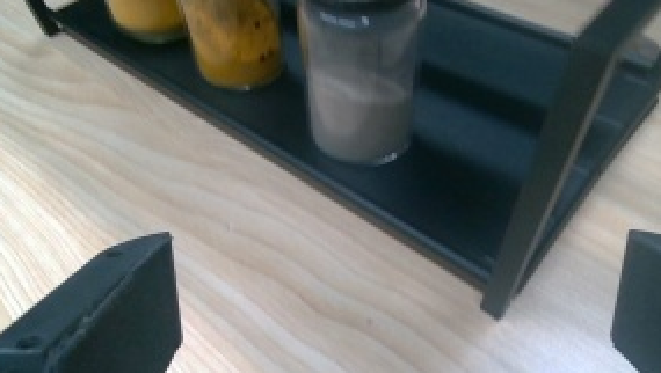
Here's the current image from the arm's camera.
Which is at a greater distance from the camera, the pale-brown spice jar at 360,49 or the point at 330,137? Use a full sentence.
Of the pale-brown spice jar at 360,49 and the point at 330,137, the one sitting further away is the point at 330,137.

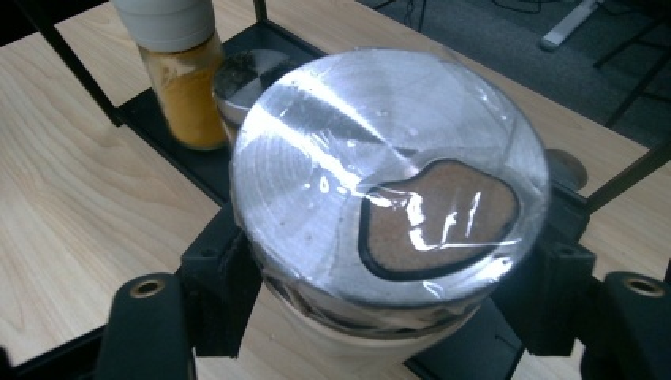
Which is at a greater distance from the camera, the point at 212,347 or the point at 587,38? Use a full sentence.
Of the point at 212,347 and the point at 587,38, the one sitting further away is the point at 587,38.

